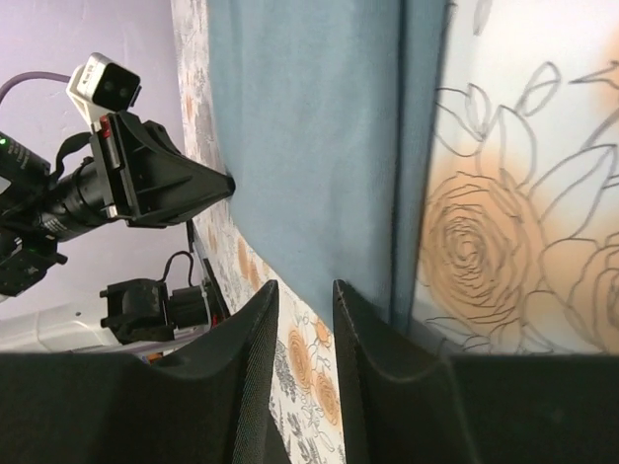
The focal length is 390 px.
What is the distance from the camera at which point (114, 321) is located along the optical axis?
0.50m

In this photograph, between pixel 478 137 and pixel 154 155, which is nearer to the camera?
pixel 478 137

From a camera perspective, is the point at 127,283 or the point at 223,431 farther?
the point at 127,283

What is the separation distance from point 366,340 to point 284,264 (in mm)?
119

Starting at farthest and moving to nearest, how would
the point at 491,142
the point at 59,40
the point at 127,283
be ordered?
the point at 59,40, the point at 127,283, the point at 491,142

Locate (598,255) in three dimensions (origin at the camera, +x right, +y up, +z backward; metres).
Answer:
(0.053, -0.004, -0.070)

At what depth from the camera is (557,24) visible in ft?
0.24

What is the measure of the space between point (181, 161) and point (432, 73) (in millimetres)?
267

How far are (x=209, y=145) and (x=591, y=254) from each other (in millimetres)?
443

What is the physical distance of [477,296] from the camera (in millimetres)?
99

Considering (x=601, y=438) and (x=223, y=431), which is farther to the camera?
(x=223, y=431)

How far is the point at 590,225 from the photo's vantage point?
0.232 feet

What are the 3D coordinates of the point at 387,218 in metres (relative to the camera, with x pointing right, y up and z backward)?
(0.024, 0.004, -0.120)

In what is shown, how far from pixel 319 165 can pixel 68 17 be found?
734mm

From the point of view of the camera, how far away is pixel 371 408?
0.06 meters

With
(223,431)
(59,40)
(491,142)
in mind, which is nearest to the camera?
(223,431)

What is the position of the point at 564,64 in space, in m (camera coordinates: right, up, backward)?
(0.047, 0.031, -0.072)

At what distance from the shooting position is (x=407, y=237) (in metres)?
0.12

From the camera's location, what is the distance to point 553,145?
0.248 ft

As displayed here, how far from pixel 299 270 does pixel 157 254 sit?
735 millimetres

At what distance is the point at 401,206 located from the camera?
117mm

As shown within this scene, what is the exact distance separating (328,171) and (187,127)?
0.60 meters

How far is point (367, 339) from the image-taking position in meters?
0.09
